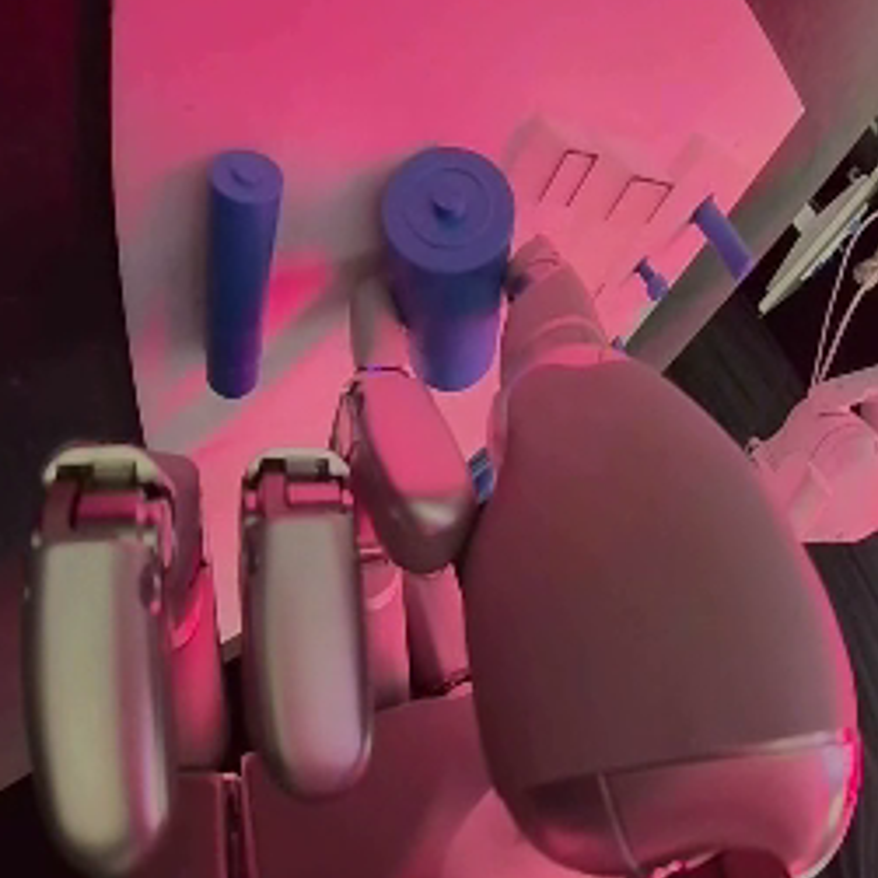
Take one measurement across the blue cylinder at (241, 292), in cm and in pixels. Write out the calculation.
Physical size ≈ 5.1 cm
Edge pixels: (239, 397), (245, 152)
Size in the image = sqrt((245 - 239)^2 + (397 - 152)^2) = 245 px
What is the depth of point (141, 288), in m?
0.087
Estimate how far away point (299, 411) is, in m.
0.162
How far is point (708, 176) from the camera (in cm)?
24.5
